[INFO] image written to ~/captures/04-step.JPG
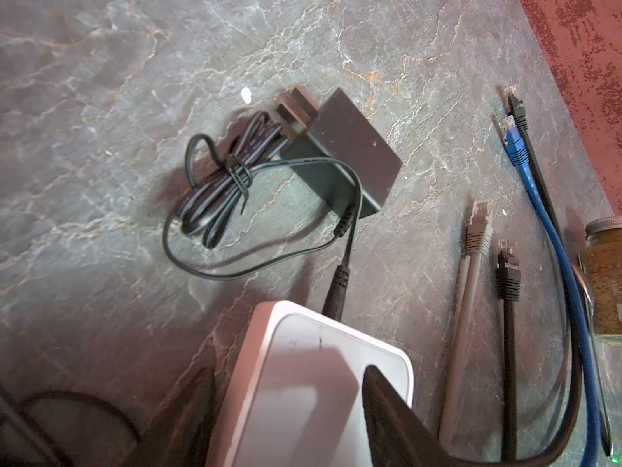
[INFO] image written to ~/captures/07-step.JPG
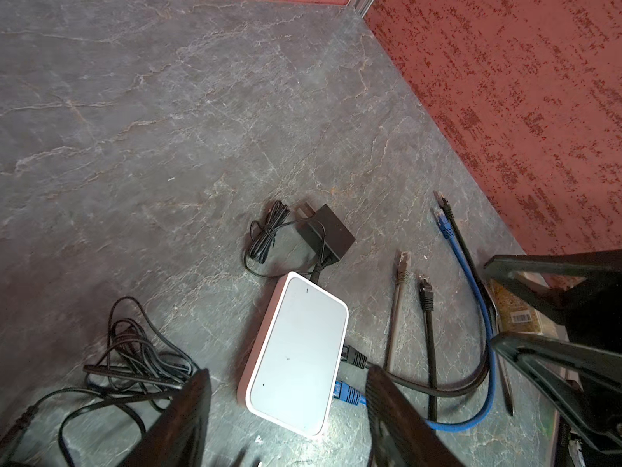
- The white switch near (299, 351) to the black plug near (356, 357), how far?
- Looks like 79 mm.
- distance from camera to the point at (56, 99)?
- About 198 mm.
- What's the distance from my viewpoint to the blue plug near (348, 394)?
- Roughly 230 mm.
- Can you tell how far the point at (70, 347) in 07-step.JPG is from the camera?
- The point at (70, 347) in 07-step.JPG sits about 155 mm away.
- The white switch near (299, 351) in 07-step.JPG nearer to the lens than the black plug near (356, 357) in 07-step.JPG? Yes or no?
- Yes.
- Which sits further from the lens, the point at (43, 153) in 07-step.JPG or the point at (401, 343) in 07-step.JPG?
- That's the point at (401, 343) in 07-step.JPG.
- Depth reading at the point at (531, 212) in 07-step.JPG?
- I'd say 577 mm.
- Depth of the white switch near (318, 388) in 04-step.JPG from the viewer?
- Approximately 91 mm.
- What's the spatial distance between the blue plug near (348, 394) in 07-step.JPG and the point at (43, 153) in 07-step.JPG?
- Just about 302 mm.
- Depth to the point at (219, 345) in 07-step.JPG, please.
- Roughly 202 mm from the viewpoint.
